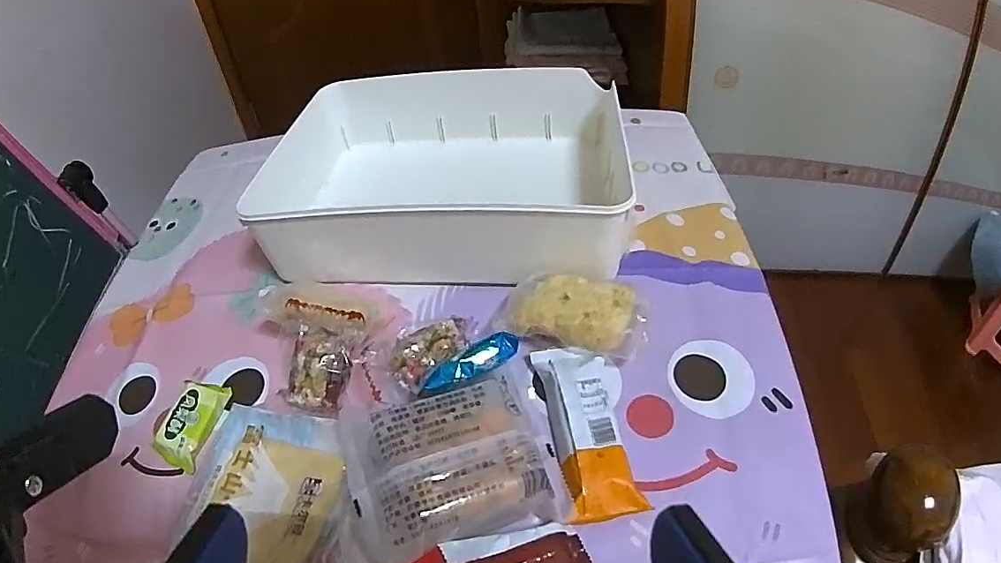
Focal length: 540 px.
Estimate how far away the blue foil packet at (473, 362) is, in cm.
33.8
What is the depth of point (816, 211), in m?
1.071
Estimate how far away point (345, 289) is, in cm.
45.2
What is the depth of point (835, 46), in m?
0.734
